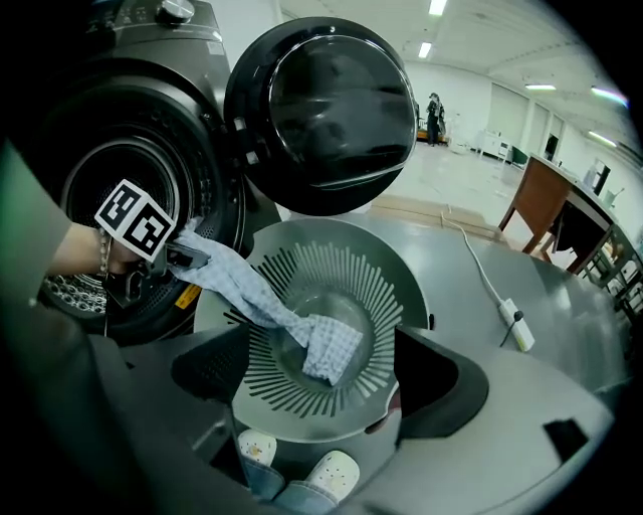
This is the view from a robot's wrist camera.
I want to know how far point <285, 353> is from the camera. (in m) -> About 0.375 m.
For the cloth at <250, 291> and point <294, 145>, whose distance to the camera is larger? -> The cloth at <250, 291>.
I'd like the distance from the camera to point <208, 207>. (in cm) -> About 28.2 cm.
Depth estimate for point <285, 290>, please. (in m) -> About 0.438 m.
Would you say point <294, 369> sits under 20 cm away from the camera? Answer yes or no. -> No.
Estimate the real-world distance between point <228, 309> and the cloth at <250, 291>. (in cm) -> About 6.7 cm.
